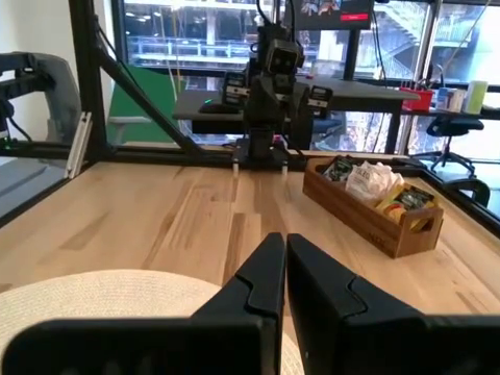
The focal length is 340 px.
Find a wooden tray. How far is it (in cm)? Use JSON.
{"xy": [400, 241], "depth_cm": 43.2}
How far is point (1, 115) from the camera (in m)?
0.728
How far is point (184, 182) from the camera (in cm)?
65.3
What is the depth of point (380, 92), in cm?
112.0
